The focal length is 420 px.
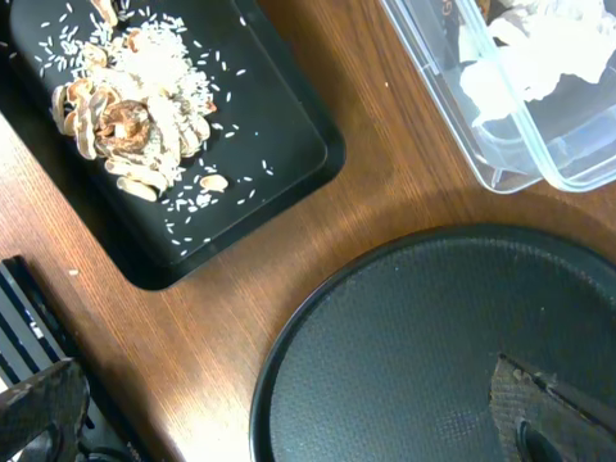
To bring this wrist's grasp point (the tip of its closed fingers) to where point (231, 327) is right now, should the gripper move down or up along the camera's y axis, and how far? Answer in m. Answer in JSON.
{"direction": "down", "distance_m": 0.048}

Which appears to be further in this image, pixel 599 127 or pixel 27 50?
pixel 599 127

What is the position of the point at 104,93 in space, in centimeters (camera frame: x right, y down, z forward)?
(-15.4, -10.4, 30.8)

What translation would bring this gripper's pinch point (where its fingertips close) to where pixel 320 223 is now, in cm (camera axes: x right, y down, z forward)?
(1.4, -4.0, 24.4)

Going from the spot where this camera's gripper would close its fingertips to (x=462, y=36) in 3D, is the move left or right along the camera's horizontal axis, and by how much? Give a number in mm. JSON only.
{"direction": "right", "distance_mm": 104}

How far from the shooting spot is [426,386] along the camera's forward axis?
36.2 centimetres

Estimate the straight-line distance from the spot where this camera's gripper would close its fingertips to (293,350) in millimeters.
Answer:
267

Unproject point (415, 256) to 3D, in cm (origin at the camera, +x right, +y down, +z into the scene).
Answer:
(8.7, 2.0, 34.3)

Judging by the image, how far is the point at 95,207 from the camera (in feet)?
1.03

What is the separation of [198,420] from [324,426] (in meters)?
0.11

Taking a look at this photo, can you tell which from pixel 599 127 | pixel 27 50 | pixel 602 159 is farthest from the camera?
pixel 599 127

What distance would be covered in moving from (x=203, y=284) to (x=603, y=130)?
340mm

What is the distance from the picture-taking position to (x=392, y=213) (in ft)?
1.11

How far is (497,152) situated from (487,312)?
13.2 centimetres

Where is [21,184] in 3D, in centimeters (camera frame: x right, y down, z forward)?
(-23.2, -3.8, 32.6)

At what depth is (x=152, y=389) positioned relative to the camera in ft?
1.17

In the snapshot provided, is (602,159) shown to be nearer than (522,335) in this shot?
Yes

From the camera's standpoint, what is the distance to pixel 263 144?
0.33 meters

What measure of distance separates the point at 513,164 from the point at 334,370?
0.22m

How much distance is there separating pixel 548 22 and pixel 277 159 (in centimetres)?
20.8

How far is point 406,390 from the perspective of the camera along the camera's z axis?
0.36 metres

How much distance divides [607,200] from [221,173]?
312mm

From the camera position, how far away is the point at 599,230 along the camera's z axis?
1.139 ft

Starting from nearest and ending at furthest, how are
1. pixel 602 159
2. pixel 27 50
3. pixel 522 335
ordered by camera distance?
pixel 602 159
pixel 27 50
pixel 522 335

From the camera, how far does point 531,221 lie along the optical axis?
0.34m

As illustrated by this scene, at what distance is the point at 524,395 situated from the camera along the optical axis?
8.4 centimetres

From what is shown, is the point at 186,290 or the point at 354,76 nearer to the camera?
the point at 354,76
